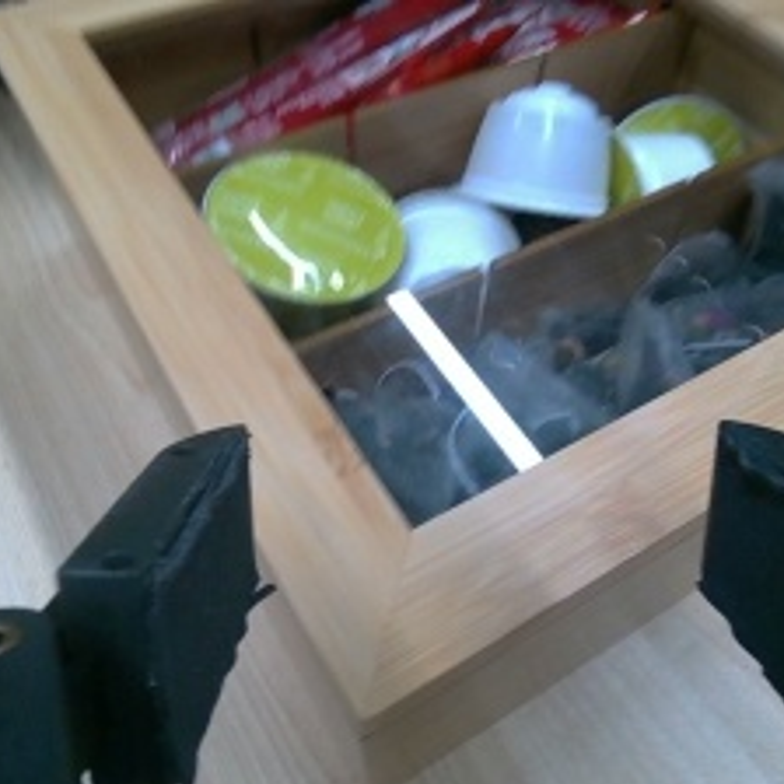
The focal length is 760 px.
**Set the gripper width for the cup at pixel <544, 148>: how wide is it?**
The real width of the cup at pixel <544, 148> is roughly 3.9 cm.

